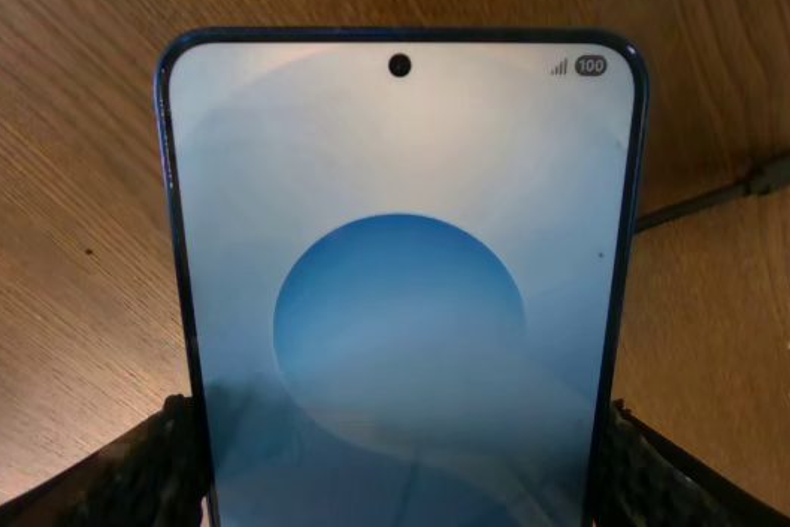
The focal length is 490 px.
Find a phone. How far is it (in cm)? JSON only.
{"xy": [402, 163], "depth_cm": 7.5}
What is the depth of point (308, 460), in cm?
9.0
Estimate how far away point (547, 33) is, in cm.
6.9
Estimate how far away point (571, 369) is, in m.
0.084
